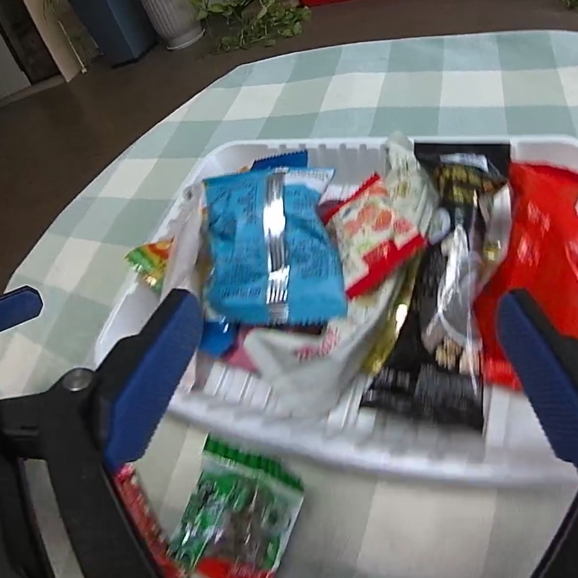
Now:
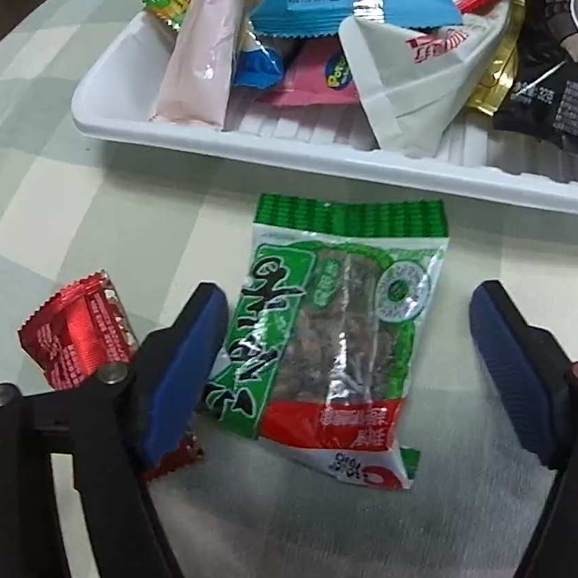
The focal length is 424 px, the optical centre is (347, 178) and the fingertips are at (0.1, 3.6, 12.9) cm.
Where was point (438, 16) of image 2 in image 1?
[328, 310]
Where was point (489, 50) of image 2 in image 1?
[369, 334]
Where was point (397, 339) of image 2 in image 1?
[269, 545]
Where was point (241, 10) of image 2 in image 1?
[198, 287]
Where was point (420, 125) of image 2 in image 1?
[312, 399]
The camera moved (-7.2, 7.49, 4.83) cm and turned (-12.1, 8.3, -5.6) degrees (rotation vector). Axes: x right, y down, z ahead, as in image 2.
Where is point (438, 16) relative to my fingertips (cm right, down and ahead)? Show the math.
Match in image 1: (328, 310)
Lens distortion: too large to triangulate
Estimated depth ≈ 14.0 cm
Right of the camera ≈ 3.2 cm
Down from the camera ≈ -5.7 cm
Offset = (right, down, depth) − fingertips = (3.2, -5.7, 14.0) − (0.1, 3.6, 12.9) = (3.1, -9.3, 1.1) cm
Between the fingers? no
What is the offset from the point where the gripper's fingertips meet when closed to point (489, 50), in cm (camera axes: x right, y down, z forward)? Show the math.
Match in image 1: (369, 334)
Lens distortion: noticeable, but triangulation still works here
With the camera's turn undone = (369, 334) rotated by (12.1, -8.3, 5.6) degrees = (297, 237)
Parallax in x = 297 − 489 = -192 px
Pixels from centre = 297 − 347 = -50 px
Depth = (focal length × move right − pixels from centre × move ahead) / parallax = (424 × (-7.2) − (-50) × 4.83) / (-192) = (-3052.8 − (-241.5)) / (-192) = -2811.3 / (-192) = 14.6 cm
Right of the camera ≈ 5.3 cm
Down from the camera ≈ -4.7 cm
Offset = (right, down, depth) − fingertips = (5.3, -4.7, 14.6) − (0.1, 3.6, 12.9) = (5.2, -8.3, 1.7) cm
Between the fingers? no
